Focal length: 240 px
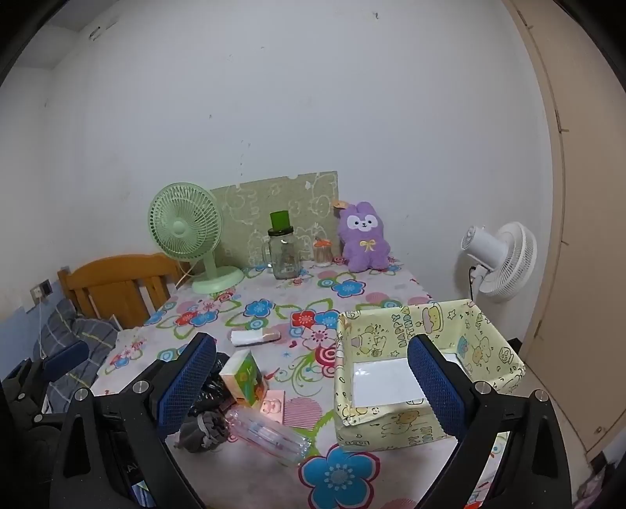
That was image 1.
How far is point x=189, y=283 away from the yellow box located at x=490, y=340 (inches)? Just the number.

32.1

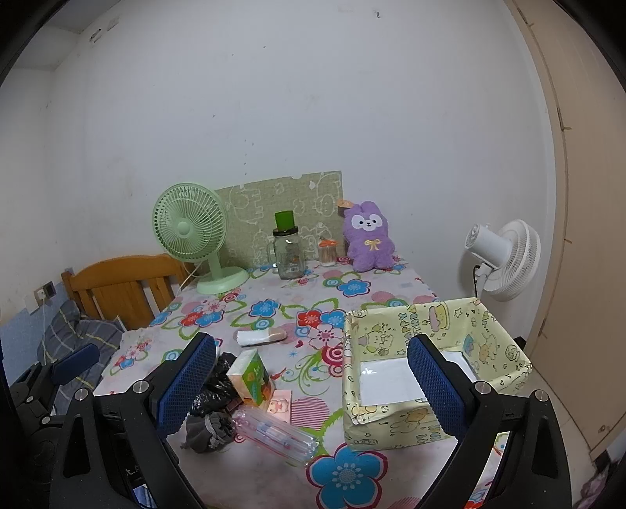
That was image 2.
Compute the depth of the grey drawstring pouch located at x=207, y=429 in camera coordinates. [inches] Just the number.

8.6

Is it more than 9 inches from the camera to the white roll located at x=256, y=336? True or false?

true

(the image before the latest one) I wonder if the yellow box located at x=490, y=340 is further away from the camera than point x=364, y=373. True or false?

false

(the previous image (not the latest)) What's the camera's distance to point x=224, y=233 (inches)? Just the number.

31.1

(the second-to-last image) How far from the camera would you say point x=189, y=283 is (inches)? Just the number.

29.3

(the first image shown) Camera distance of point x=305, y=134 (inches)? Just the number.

26.6

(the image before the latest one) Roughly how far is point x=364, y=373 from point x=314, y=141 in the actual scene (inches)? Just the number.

26.1

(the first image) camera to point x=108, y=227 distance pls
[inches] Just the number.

29.8

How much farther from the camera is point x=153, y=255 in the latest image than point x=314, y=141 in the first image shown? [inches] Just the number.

5.1

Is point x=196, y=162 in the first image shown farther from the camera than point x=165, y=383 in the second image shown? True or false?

true

